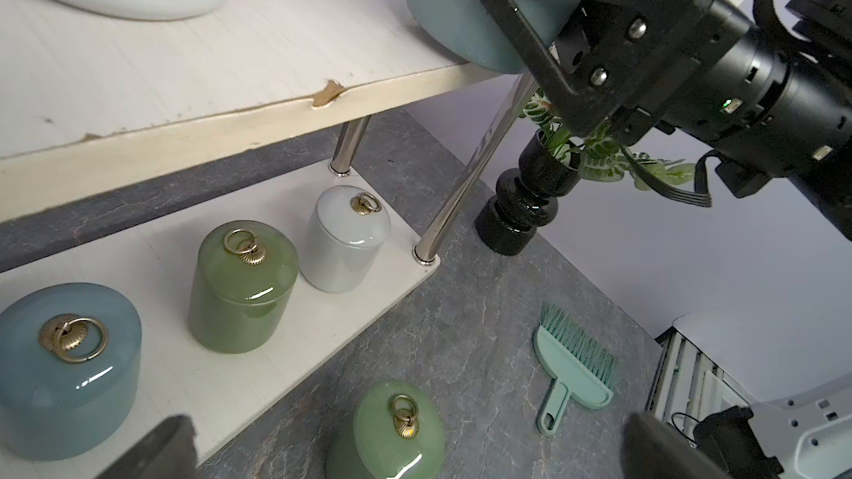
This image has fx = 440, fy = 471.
Query: Which side of the white canister @ (348,233) do I put my fingers on to slide it closer to the gripper, left or right, in the camera view?
(A) right
(B) left
Result: B
Query: Suppose one were moved onto the camera's line of sight to the other, both keeping their distances. Which of the pale blue canister @ (63,344) or the white canister @ (348,233) would be blocked?
(A) the white canister
(B) the pale blue canister
Result: A
Query: If the white canister @ (348,233) and the pale blue canister @ (63,344) swapped places, would the white canister @ (348,233) end up farther left in the picture?
(A) no
(B) yes
Result: B
Query: If the gripper's shell got scuffed by the pale blue canister @ (63,344), which side, left or right in the camera's view, would the scuff least likely be on?
(A) right
(B) left
Result: A
Query: Raising the minimum range of a depth filter until one of the pale blue canister @ (63,344) or the white canister @ (348,233) is dropped, which goes first?
(A) the white canister
(B) the pale blue canister
Result: B
